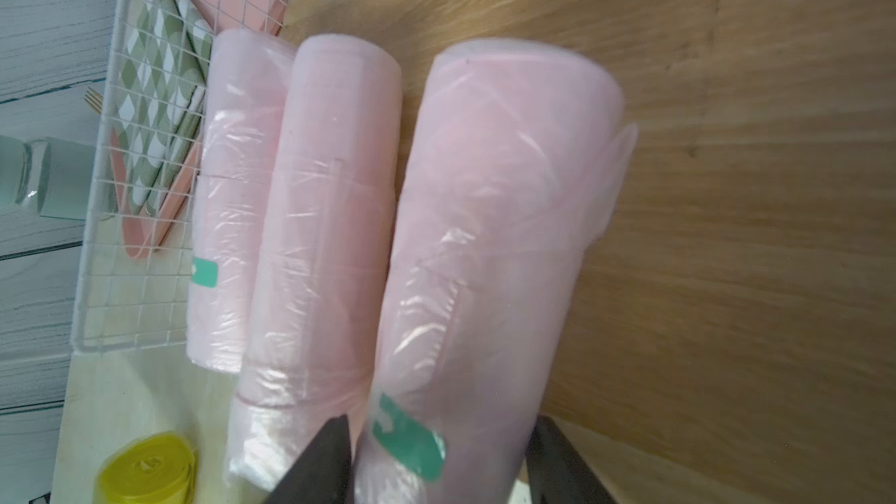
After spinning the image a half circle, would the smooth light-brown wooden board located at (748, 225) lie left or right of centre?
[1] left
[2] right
[1]
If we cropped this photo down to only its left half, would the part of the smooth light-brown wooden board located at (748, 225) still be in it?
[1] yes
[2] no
[2]
